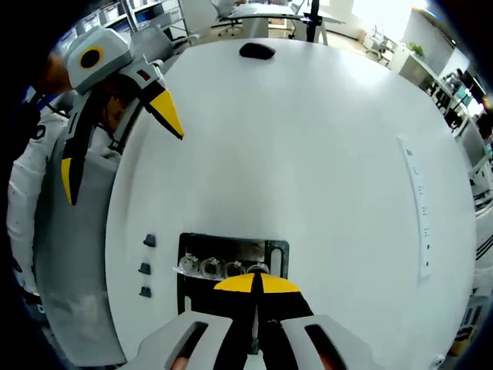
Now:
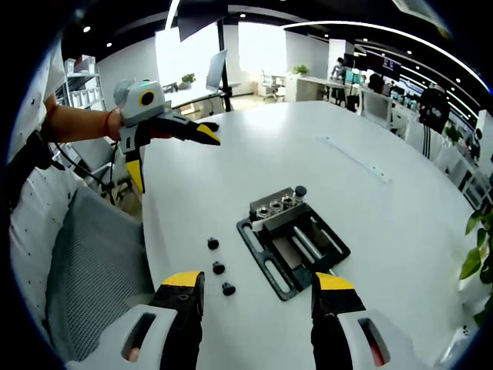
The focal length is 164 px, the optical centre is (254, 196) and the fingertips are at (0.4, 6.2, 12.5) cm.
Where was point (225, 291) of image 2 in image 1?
[143, 292]
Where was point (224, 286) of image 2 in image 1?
[144, 288]
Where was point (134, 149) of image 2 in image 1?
[73, 136]
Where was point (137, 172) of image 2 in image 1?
[67, 175]
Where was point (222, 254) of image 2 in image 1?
[155, 257]
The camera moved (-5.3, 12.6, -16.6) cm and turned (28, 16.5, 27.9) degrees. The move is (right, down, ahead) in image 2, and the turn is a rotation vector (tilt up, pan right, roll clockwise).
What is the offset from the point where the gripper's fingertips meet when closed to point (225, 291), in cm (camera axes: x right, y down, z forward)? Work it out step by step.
In image 1: (143, 292)
Lens distortion: too large to triangulate
Depth ≈ 19.3 cm
Right of the camera ≈ -3.9 cm
Down from the camera ≈ 12.9 cm
From the fingertips = (right, down, depth) - fingertips = (-3.9, 12.9, 19.3) - (0.4, 6.2, 12.5) = (-4.3, 6.7, 6.8) cm
Between the fingers? no
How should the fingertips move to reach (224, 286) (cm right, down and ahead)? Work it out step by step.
In image 1: (144, 288)
Lens distortion: too large to triangulate
Depth ≈ 19.6 cm
Right of the camera ≈ -4.1 cm
Down from the camera ≈ 12.3 cm
From the fingertips = (right, down, depth) - fingertips = (-4.1, 12.3, 19.6) - (0.4, 6.2, 12.5) = (-4.5, 6.1, 7.1) cm
Between the fingers? no
